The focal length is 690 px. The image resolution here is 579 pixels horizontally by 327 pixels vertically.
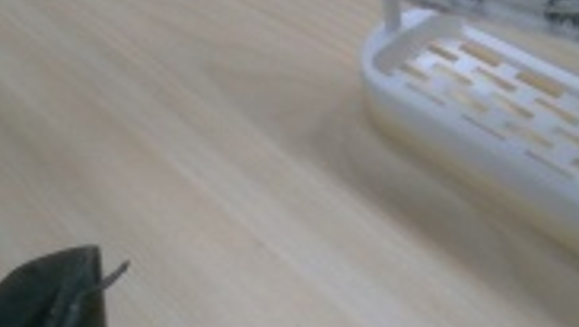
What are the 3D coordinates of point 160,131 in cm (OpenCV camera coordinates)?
(-5.9, -1.4, 32.4)

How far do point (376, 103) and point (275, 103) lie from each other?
5.4 centimetres

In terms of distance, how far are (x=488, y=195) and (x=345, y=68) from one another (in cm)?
10.5

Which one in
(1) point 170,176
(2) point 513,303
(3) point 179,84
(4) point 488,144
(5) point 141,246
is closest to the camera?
(2) point 513,303

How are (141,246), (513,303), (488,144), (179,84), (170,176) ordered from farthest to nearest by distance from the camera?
(179,84), (170,176), (141,246), (488,144), (513,303)

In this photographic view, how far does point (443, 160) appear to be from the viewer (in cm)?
27.7

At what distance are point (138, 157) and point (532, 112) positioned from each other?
17.0 centimetres

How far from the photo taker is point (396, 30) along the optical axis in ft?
1.011

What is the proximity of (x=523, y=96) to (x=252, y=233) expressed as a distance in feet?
0.406

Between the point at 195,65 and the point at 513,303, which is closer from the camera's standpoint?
the point at 513,303

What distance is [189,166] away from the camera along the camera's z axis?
0.999 ft

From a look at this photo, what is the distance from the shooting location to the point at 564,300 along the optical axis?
0.231 metres

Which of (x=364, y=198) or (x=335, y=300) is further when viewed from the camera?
(x=364, y=198)

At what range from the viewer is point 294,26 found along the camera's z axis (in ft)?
1.208

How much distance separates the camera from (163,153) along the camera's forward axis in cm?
31.3

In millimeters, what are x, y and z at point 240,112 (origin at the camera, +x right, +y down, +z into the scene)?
(-23, -23, 325)

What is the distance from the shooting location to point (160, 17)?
39.3cm

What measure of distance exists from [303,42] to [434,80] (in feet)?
0.269

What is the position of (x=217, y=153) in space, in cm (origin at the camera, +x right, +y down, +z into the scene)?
(-3.1, -0.4, 30.8)

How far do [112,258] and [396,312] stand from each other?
0.374ft

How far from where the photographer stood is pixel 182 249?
271 millimetres

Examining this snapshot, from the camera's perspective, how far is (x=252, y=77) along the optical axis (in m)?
0.343

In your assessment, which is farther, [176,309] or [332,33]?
[332,33]
